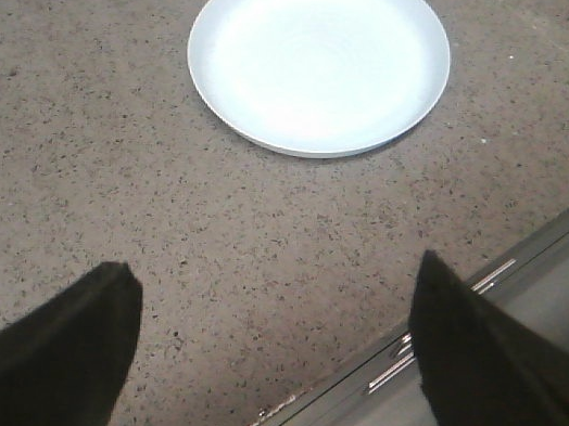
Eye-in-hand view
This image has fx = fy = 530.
**Question:** Estimate how far from the lens the point at (23, 23) is. Give it in centimeters.
**Answer:** 40.8cm

**Question:** Of the point at (294, 28) and the point at (239, 411), which lies nearer to the camera?
**Answer:** the point at (239, 411)

**Question:** Please determine how far apart the point at (369, 304) and the point at (119, 272) are. Give it in centimeters.
**Answer:** 21.8cm

